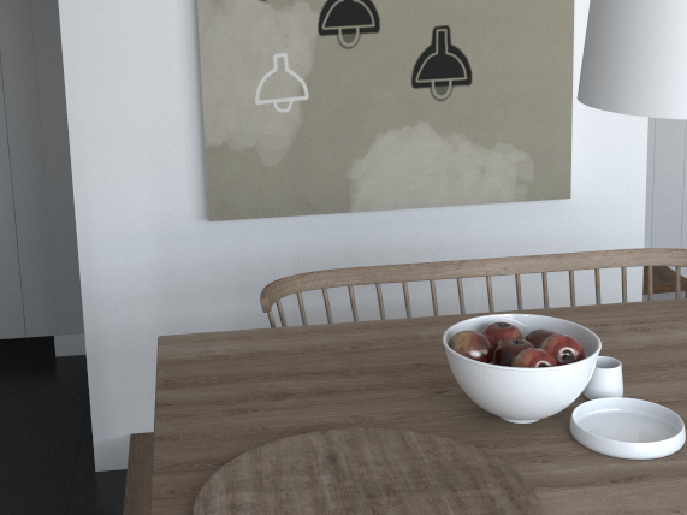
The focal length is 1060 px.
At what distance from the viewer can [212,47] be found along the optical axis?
3.53 metres

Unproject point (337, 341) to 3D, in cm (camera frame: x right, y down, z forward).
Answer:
(-2, 21, 269)

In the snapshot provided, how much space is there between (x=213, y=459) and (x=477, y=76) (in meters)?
2.03

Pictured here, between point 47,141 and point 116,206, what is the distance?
126 cm

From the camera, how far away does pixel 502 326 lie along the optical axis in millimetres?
2305

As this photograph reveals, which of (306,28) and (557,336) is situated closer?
(557,336)

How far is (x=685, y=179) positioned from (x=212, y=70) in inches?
108

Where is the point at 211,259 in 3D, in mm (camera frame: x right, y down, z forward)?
(-473, 6, 3791)

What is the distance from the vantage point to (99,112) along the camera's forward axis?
11.8 feet

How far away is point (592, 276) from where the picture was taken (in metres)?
4.04

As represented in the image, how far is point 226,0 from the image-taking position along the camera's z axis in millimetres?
3491

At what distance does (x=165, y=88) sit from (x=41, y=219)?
5.07 ft

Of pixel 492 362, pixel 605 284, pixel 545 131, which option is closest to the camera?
pixel 492 362

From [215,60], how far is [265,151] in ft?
1.17

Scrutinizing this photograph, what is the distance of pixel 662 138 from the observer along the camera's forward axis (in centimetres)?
522

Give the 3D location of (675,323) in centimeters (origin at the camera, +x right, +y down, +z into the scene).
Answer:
(83, 16, 277)

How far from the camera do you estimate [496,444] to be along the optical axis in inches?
84.1

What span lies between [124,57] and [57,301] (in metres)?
1.79

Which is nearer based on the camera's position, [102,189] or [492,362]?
[492,362]

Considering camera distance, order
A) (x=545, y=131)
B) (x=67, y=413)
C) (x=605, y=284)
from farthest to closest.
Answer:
(x=67, y=413), (x=605, y=284), (x=545, y=131)

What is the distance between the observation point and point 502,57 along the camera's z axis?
12.1 ft

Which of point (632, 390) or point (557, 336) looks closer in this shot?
point (557, 336)

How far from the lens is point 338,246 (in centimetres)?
385
